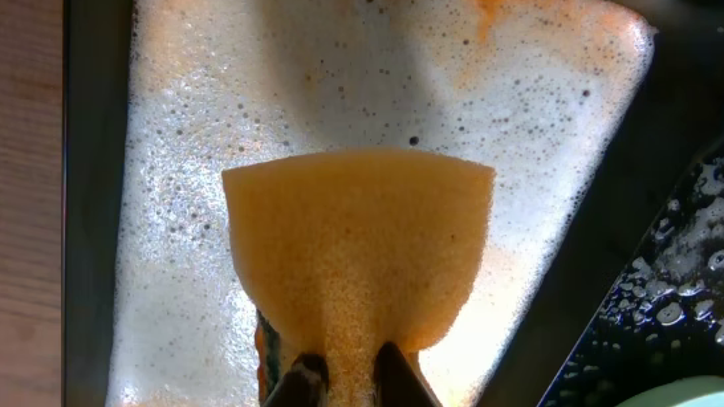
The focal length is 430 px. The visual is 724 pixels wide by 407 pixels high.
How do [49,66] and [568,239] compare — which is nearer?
[49,66]

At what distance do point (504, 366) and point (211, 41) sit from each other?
0.187m

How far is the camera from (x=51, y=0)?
0.459 ft

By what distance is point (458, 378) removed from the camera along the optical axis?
0.210 metres

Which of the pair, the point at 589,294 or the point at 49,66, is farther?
the point at 589,294

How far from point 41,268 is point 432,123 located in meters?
0.174

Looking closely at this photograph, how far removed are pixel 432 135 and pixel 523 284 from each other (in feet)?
0.269

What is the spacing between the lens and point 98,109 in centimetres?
13.3

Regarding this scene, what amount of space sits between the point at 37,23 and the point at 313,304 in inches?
5.50

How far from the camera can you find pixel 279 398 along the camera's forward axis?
66 millimetres

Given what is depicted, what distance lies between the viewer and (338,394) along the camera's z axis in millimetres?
81

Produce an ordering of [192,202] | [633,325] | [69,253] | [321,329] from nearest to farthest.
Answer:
[321,329] < [69,253] < [192,202] < [633,325]

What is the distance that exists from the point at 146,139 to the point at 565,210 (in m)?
0.166

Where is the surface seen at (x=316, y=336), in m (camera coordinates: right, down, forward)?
(-0.009, 0.026, 0.085)

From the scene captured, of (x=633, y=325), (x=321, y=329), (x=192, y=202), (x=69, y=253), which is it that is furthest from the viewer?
(x=633, y=325)

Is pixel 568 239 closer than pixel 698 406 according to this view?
Yes

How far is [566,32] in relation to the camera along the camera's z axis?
15.4 centimetres

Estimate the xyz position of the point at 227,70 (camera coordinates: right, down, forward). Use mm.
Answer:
(-46, -45, 146)

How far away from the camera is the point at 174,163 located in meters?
0.156

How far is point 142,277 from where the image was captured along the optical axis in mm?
174

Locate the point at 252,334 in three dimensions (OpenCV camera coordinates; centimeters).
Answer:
(-4.9, 5.9, 19.1)

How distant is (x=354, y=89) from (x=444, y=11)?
0.130ft

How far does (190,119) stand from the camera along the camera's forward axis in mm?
151
